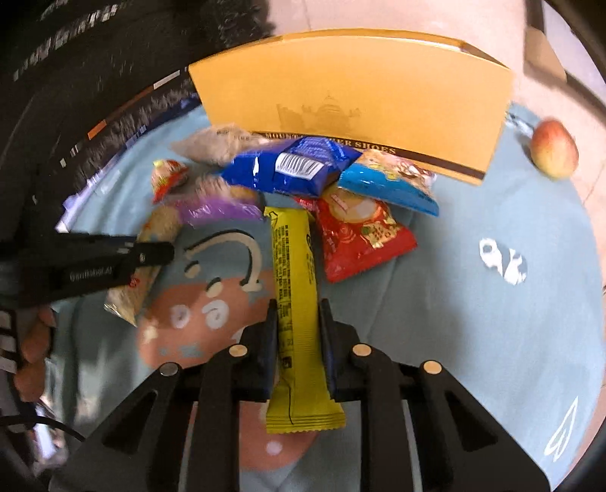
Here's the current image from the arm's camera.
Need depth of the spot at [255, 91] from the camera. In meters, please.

Approximately 0.195 meters.

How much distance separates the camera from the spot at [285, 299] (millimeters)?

Approximately 114 millimeters.

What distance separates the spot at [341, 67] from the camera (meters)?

0.142 meters.

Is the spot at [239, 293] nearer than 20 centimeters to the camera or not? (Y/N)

Y

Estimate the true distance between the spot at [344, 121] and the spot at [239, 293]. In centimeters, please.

Estimated: 17.1 centimeters.

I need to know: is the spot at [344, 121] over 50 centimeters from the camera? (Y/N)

N

